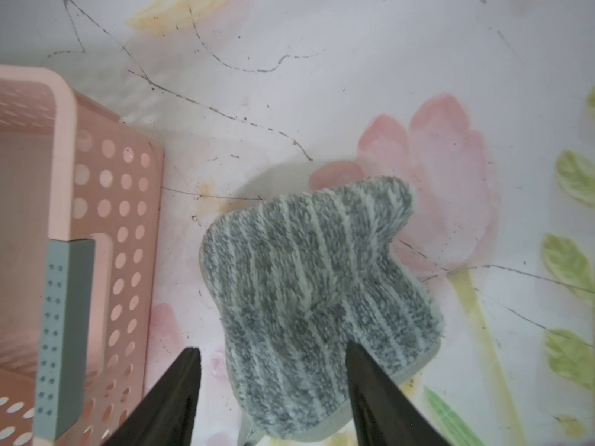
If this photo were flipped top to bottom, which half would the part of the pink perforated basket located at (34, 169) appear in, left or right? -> left
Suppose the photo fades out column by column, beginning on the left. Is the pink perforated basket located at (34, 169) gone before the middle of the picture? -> yes
